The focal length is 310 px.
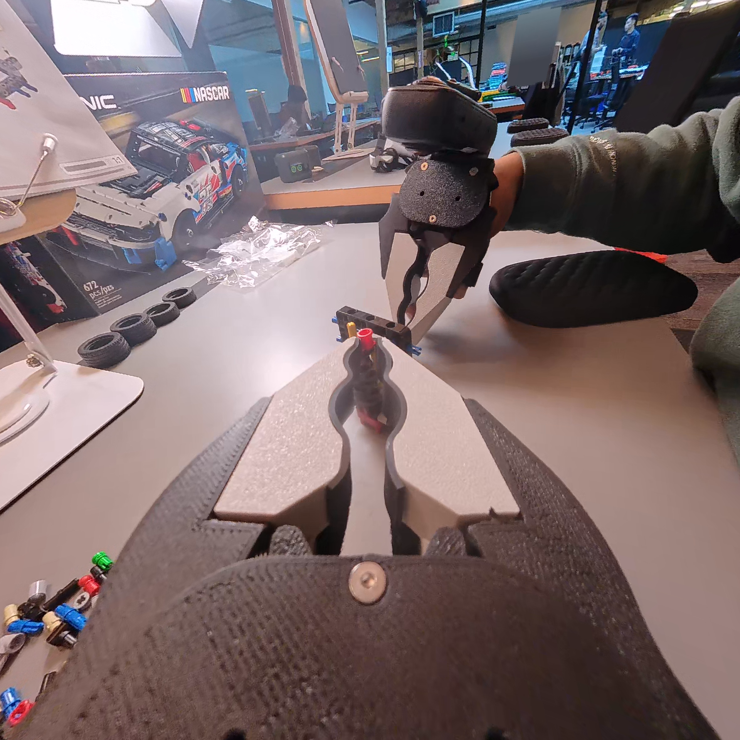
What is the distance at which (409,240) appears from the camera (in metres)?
0.265

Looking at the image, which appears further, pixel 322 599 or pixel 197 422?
pixel 197 422

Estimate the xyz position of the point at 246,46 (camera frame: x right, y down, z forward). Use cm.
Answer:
(-163.3, -428.7, 411.8)

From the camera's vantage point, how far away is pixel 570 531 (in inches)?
2.41

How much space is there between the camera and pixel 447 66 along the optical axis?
4.611m

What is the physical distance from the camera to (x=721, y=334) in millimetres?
211

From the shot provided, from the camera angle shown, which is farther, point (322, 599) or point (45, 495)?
point (45, 495)

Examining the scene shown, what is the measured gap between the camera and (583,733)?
3.7cm

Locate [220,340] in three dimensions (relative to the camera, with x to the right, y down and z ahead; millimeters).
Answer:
(-176, -35, 367)

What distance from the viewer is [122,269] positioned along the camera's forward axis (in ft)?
1.549

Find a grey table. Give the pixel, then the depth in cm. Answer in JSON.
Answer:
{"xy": [560, 420], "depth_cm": 22.4}

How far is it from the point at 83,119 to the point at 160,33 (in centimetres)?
35.4

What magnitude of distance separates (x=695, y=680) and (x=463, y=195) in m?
0.287

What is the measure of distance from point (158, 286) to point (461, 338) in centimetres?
50.6

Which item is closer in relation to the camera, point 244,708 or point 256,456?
point 244,708

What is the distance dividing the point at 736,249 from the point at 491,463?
0.440 metres

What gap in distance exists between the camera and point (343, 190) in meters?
0.640

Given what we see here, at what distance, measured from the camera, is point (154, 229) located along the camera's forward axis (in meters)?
0.495
